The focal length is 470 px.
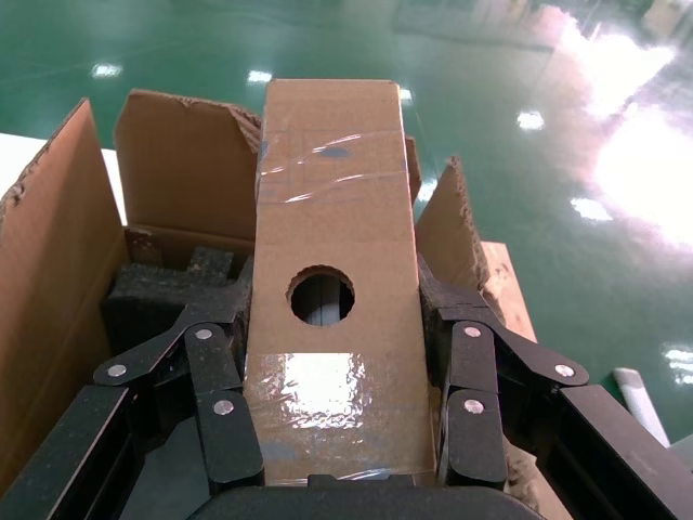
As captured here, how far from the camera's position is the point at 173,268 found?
50.1 centimetres

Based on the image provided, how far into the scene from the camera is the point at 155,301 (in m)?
0.41

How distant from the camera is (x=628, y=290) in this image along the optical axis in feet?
5.36

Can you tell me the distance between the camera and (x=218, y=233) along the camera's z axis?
472 mm

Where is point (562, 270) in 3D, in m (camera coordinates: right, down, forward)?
(0.709, 0.035, 1.622)

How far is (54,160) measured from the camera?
1.020 feet

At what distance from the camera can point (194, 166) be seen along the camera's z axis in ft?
1.34

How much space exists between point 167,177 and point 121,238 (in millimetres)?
88

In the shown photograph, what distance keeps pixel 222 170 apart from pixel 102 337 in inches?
7.85

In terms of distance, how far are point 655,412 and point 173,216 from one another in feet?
4.81

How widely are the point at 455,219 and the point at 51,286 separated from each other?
304 mm

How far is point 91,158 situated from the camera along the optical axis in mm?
368

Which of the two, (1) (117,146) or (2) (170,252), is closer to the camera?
(1) (117,146)

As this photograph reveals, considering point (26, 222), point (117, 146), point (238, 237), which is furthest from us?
point (238, 237)

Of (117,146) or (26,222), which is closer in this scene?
(26,222)

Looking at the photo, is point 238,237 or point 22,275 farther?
point 238,237

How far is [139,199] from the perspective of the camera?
1.431 ft

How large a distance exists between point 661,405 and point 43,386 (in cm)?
157.7

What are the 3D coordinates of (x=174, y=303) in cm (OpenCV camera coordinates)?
(-15.6, 4.0, 41.7)

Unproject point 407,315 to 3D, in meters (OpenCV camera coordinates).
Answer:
(0.017, 0.016, 0.140)

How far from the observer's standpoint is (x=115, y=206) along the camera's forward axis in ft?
1.39

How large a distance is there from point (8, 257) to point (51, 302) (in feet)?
0.22

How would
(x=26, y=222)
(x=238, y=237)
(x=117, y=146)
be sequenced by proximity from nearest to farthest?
(x=26, y=222), (x=117, y=146), (x=238, y=237)
